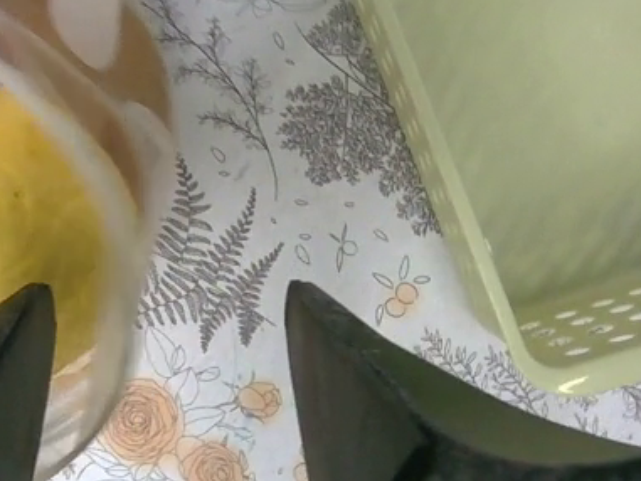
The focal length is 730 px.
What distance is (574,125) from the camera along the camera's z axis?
338 millimetres

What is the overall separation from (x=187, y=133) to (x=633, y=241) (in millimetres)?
198

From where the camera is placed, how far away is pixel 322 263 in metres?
0.337

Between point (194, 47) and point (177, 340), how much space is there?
0.450ft

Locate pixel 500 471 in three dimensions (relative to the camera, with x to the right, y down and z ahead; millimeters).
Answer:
(13, 17, 58)

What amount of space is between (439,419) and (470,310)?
0.261 m

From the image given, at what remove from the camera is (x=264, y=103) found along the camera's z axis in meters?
0.336

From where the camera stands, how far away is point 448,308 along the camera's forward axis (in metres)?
0.338

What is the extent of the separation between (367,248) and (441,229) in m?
0.033

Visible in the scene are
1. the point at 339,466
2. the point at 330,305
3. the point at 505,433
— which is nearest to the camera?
the point at 505,433

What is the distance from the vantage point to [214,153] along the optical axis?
1.098 feet

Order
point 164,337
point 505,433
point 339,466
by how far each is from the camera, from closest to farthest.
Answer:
1. point 505,433
2. point 339,466
3. point 164,337

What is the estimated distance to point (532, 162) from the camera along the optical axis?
0.338m

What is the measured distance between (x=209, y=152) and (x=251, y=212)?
0.113 ft

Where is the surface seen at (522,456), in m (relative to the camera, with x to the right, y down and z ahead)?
(0.017, 0.019, 0.068)

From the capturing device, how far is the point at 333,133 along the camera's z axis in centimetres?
33.7

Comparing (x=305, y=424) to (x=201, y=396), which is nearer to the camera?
(x=305, y=424)

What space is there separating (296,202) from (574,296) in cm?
12.3

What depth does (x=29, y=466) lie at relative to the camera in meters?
0.122

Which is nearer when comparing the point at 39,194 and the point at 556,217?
the point at 39,194

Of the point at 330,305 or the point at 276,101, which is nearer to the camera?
the point at 330,305

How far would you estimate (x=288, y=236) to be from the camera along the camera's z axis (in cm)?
33.6

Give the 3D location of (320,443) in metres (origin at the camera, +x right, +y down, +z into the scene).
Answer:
(-0.001, 0.033, 0.121)
